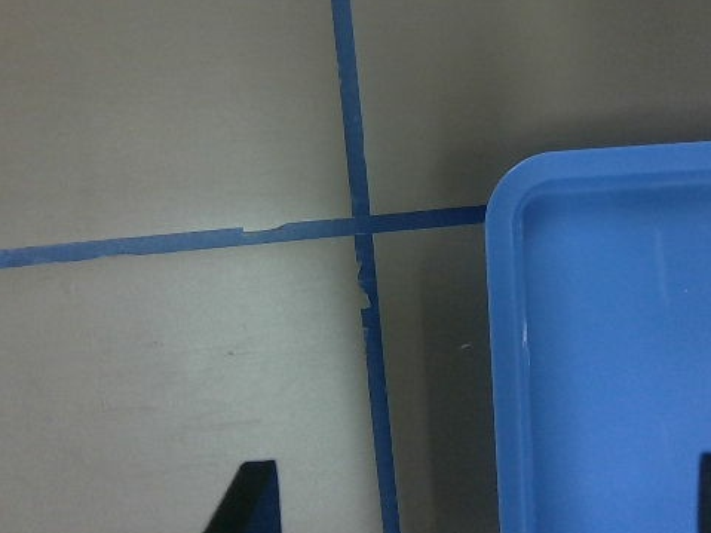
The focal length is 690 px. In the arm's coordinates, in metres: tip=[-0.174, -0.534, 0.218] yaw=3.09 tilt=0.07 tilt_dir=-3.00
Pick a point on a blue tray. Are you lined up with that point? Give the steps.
Blue tray: at (641, 260)
Going straight down, the gripper lands at: (428, 290)
Gap right in the image ≈ 0.119 m
Gap up in the image ≈ 0.013 m
Image right, in the arm's axes = (cos(yaw), sin(yaw)) = (cos(3.09), sin(3.09)) = (-0.999, 0.052)
Image up, in the arm's axes = (-sin(yaw), cos(yaw)) = (-0.052, -0.999)
Move = gap right × image right + gap up × image up = 0.119 × (-0.999, 0.052) + 0.013 × (-0.052, -0.999) = (-0.120, -0.007) m
Goal = tip + move = (-0.174, -0.534) + (-0.120, -0.007) = (-0.294, -0.541) m
Distance to move = √((-0.120)² + (-0.007)²) = 0.120 m
Lined up (within 0.02 m)? 0.120 ≥ 0.02, so no
